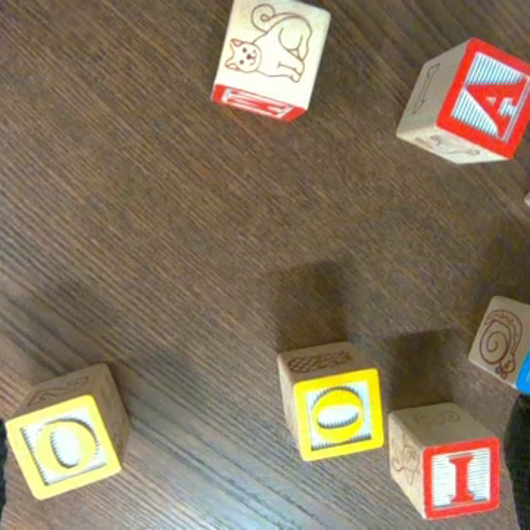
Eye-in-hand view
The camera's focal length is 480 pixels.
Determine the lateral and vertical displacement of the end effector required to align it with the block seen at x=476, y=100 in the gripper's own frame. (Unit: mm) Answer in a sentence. The alignment correction needed for the block seen at x=476, y=100 in the tool frame is 79 millimeters to the right and 52 millimeters up.
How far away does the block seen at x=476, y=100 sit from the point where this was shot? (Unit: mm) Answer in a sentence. The camera is 158 millimeters from the block seen at x=476, y=100.
